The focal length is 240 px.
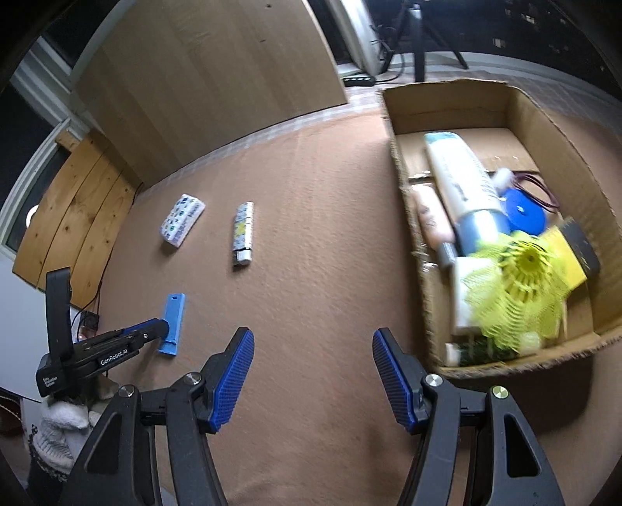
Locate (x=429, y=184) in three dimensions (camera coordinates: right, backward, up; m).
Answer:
(0.099, -0.184, 0.069)

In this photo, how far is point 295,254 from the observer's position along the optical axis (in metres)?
0.223

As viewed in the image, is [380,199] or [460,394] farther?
[380,199]

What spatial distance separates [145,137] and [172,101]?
134 mm

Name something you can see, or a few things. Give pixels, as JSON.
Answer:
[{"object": "blue cap", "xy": [525, 213]}]

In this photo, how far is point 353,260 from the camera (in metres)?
0.198

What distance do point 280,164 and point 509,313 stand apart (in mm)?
299

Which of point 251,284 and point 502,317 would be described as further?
point 251,284

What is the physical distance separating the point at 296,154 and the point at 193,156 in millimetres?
293

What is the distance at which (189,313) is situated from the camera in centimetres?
24.6

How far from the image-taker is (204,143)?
0.408m

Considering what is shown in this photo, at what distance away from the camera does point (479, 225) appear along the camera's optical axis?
0.133m

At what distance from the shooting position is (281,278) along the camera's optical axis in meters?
0.218

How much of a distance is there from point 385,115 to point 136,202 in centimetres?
66.0

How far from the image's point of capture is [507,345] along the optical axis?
0.096 m

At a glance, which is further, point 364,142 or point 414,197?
point 364,142

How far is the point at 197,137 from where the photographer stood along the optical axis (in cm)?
39.7

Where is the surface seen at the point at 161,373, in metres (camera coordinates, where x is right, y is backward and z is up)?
(-0.187, -0.226, -0.132)
